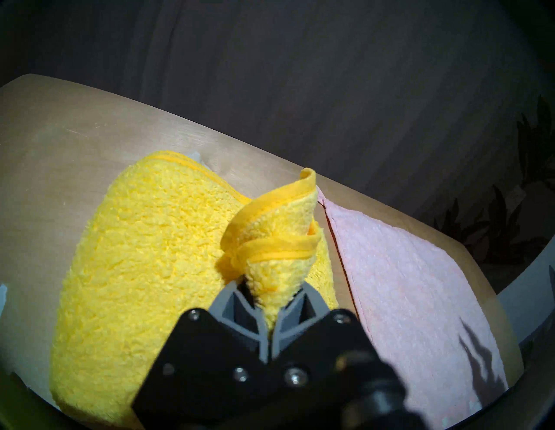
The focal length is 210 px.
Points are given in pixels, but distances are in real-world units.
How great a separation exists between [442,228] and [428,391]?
1.201m

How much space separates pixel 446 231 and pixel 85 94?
58.31 inches

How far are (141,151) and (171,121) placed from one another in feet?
0.367

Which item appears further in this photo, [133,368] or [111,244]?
[111,244]

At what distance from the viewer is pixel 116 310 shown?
91 mm

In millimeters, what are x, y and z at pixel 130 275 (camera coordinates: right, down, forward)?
(-76, 33, 104)

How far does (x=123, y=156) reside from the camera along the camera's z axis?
0.697ft

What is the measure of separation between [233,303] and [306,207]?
56mm

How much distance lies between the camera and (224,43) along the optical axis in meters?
0.678

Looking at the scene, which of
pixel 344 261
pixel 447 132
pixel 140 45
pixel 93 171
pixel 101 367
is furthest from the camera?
pixel 447 132

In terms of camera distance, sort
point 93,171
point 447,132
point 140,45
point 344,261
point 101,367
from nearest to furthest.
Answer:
point 101,367 < point 93,171 < point 344,261 < point 140,45 < point 447,132

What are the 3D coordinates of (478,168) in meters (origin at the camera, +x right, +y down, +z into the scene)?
(1.091, -0.241, 0.938)

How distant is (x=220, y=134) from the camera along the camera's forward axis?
0.351 meters

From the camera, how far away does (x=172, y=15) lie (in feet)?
1.955

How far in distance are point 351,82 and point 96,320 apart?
3.125 feet

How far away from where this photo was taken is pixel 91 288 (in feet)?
0.301

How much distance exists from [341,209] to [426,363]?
225mm

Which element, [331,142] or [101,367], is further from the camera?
[331,142]

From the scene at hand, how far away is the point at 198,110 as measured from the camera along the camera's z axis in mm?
824

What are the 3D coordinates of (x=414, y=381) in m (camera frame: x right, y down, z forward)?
(0.127, 0.151, 0.154)

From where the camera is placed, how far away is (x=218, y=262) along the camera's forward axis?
0.133m

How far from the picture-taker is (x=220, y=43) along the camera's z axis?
0.677 meters
